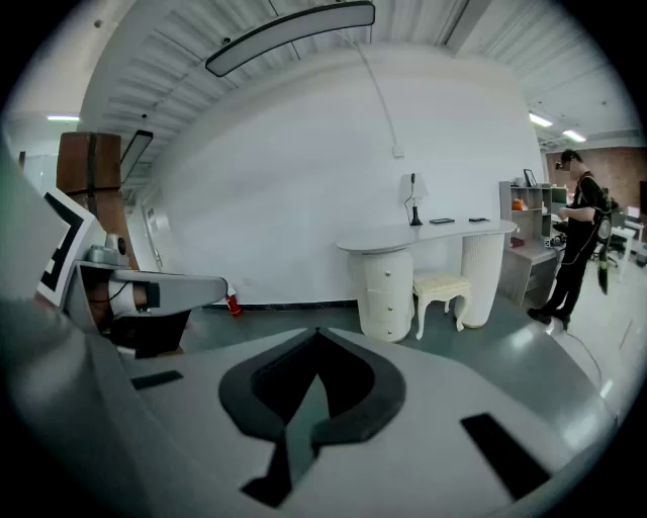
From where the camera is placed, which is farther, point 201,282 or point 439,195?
point 439,195

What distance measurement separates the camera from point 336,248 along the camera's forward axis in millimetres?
1366

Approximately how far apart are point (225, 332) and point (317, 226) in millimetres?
1560

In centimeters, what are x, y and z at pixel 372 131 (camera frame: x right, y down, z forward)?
(39.9, -101.3, 100.5)

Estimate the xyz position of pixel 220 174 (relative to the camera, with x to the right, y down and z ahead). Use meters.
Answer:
(-1.104, -0.884, 1.361)

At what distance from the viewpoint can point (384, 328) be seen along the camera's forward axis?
93.7cm

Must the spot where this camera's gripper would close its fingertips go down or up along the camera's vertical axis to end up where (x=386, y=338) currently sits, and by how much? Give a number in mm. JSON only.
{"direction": "down", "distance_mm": 525}

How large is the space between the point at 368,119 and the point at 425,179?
0.67 meters

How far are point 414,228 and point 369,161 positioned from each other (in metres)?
0.64

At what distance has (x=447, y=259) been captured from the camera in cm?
117.3

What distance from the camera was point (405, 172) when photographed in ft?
3.46

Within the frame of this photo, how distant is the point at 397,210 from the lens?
116.2 centimetres

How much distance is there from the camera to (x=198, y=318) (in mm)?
1839

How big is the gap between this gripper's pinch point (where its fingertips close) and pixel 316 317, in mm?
1487

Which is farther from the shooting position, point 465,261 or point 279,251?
point 279,251

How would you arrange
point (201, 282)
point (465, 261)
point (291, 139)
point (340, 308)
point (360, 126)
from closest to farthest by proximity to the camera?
point (201, 282), point (465, 261), point (360, 126), point (291, 139), point (340, 308)

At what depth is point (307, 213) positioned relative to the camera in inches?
52.04

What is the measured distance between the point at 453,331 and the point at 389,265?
0.82 metres

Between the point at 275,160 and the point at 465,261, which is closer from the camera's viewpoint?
the point at 465,261

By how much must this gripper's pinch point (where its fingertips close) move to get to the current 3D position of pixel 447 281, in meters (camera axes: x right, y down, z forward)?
(0.808, 0.111, 0.718)

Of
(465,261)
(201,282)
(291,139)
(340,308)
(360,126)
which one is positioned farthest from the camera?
(340,308)

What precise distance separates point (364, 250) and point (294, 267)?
0.92 meters

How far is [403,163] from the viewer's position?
1036 millimetres

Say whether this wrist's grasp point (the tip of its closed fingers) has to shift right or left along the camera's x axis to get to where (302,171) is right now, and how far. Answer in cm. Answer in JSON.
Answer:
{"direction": "left", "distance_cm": 16.8}

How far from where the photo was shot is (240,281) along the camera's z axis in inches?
67.72

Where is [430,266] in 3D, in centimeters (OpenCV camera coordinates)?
(96.8, 9.3, 122.1)

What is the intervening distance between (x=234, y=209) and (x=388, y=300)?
1641 millimetres
